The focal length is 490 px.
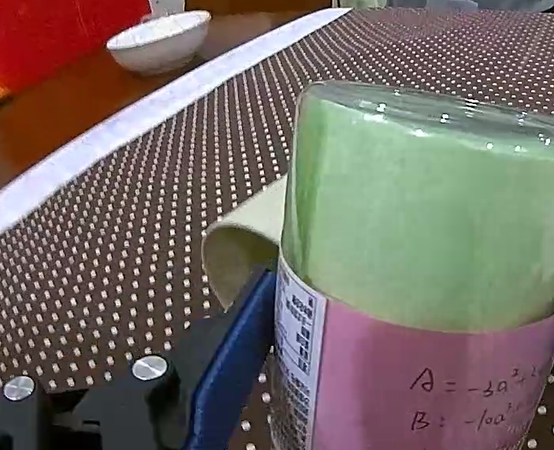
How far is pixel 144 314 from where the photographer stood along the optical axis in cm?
27.6

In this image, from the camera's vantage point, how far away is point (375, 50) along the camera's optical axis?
557 mm

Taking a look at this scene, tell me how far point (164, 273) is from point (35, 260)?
129 mm

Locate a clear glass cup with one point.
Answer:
(425, 334)

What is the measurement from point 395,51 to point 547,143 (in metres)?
0.528

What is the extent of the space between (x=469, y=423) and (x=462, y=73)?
45.0cm

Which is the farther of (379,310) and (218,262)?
(218,262)

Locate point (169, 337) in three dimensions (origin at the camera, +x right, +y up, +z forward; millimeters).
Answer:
(-61, -61, 255)

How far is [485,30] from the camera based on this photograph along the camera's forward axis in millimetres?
555

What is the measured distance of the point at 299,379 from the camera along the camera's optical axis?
0.313ft

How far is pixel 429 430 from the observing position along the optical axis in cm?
8.3

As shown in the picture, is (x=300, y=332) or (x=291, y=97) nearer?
(x=300, y=332)

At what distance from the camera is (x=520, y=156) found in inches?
2.54

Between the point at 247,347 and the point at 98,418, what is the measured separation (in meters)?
0.036

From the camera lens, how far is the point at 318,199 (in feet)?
0.273

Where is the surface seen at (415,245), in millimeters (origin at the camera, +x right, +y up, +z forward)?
(21, -3, 73)

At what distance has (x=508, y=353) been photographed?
77 mm

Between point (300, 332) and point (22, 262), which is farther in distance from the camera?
point (22, 262)
